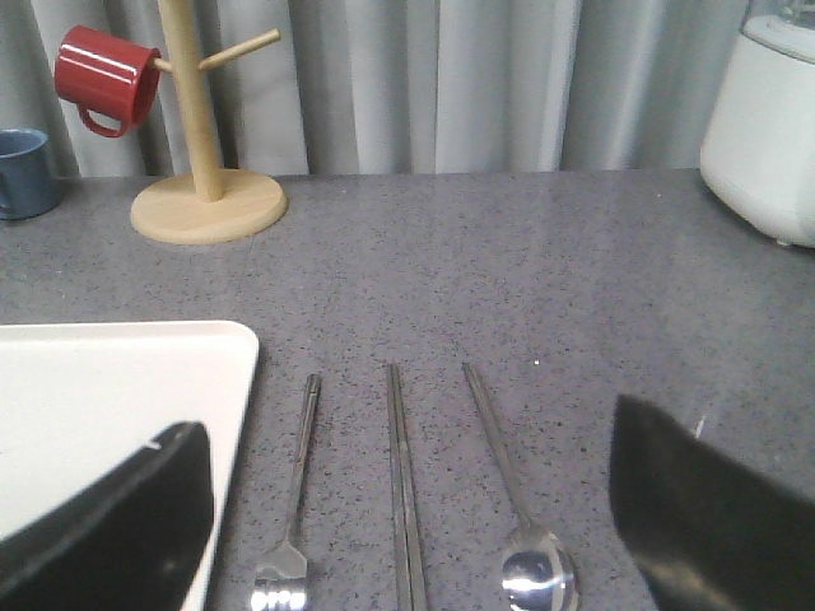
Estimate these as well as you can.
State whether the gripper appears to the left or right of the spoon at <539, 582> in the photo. Left
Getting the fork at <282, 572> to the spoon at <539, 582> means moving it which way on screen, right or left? Right
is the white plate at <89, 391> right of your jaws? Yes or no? No
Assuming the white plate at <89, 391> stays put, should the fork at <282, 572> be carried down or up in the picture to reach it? Up
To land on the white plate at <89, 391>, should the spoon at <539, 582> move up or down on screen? Up
